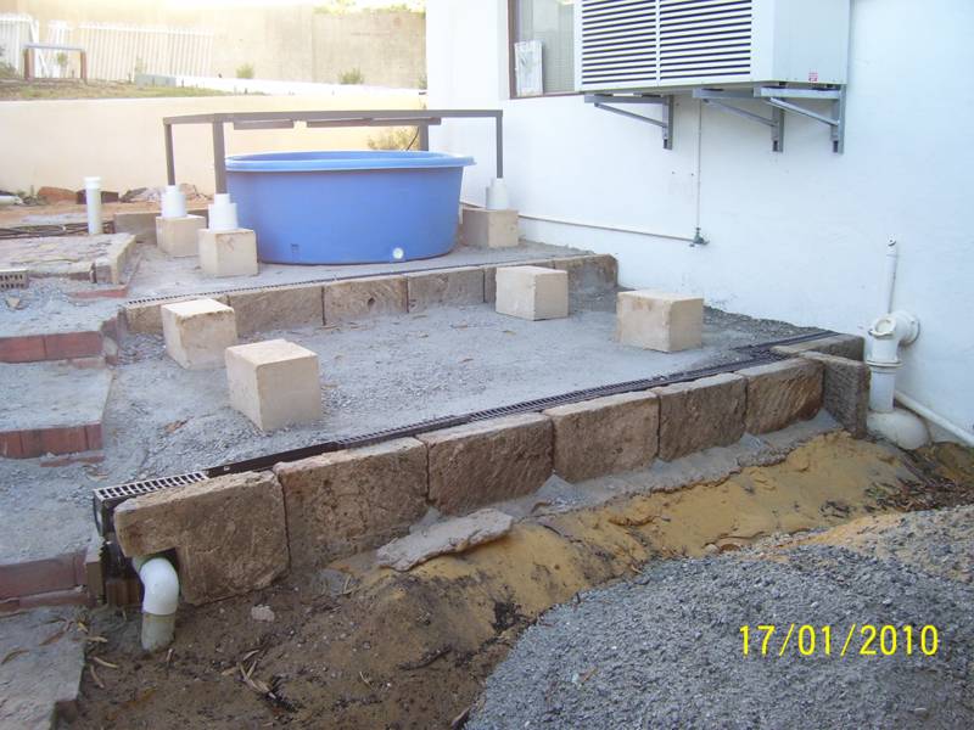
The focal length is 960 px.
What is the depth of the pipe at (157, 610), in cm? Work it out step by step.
Endpoints: (156, 557), (163, 648)
Real span: about 26.5 cm
Apparent span = sqrt((163 - 156)^2 + (648 - 557)^2) = 91 px
Depth = focal length * real span / apparent span = 960 * 26.5 / 91 = 279.6 cm
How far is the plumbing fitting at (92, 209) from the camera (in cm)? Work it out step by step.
Endpoints: (92, 176), (95, 235)
Real span: about 38.5 cm
Apparent span = sqrt((95 - 92)^2 + (235 - 176)^2) = 59 px
Depth = focal length * real span / apparent span = 960 * 38.5 / 59 = 626.4 cm
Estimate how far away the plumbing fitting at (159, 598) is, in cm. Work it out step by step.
Endpoints: (155, 556), (163, 648)
Real span: about 26.6 cm
Apparent span = sqrt((163 - 155)^2 + (648 - 556)^2) = 92 px
Depth = focal length * real span / apparent span = 960 * 26.6 / 92 = 277.6 cm
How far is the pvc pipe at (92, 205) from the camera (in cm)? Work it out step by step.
Endpoints: (93, 176), (94, 235)
Real span: about 38.8 cm
Apparent span = sqrt((94 - 93)^2 + (235 - 176)^2) = 59 px
Depth = focal length * real span / apparent span = 960 * 38.8 / 59 = 631.3 cm
